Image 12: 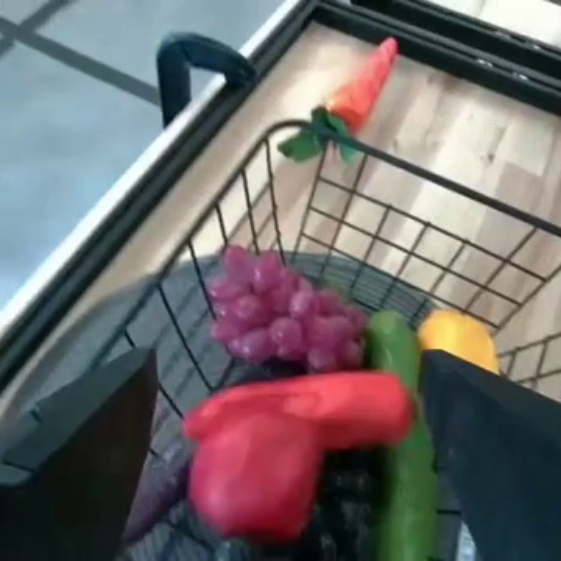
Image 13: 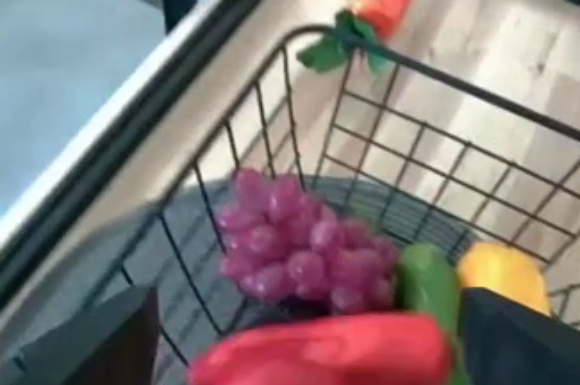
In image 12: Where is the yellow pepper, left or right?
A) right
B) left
A
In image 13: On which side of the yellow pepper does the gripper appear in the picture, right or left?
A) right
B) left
B
